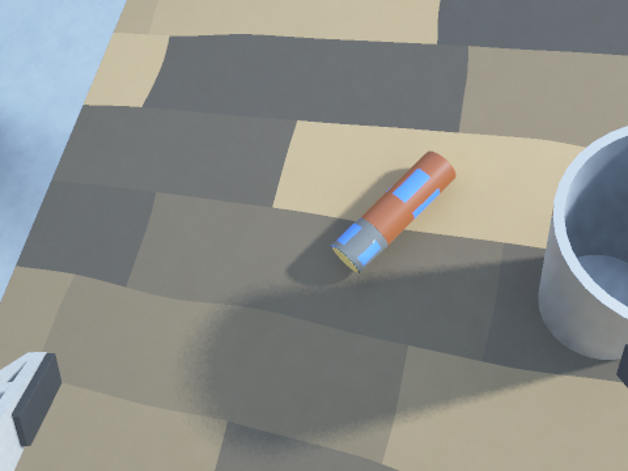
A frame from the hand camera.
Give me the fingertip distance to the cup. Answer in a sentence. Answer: The gap from the gripper tips to the cup is around 18.9 centimetres.
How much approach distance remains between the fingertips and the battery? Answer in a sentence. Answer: The remaining forward travel before the fingers are even with the battery is 16.0 centimetres.
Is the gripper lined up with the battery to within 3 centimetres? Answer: No.
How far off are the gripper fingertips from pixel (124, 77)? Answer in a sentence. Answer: The Euclidean distance from the gripper fingertips to pixel (124, 77) is 30.3 centimetres.
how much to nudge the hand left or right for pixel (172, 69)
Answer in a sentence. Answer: The lateral move that lines the hand up with pixel (172, 69) is 7.2 centimetres left.
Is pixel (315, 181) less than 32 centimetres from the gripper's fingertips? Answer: Yes.
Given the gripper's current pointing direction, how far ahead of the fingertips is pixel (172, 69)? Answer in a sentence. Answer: Looking down the gripper's axis, the fingertips are behind pixel (172, 69) by 27.9 centimetres.
